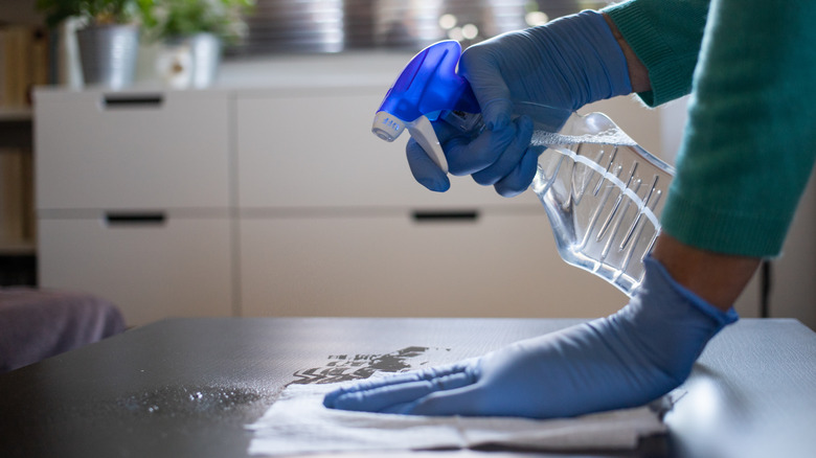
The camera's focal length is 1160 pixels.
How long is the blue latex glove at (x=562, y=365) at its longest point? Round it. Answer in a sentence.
Tip to tip, the blue latex glove at (x=562, y=365) measures about 22 cm.

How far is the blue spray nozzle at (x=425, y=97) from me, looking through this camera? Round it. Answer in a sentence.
From where the picture was taken, the blue spray nozzle at (x=425, y=97) is about 72 cm away.

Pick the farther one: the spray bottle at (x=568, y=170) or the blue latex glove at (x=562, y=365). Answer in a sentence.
Seen from the camera, of the spray bottle at (x=568, y=170) and the blue latex glove at (x=562, y=365) the further one is the spray bottle.

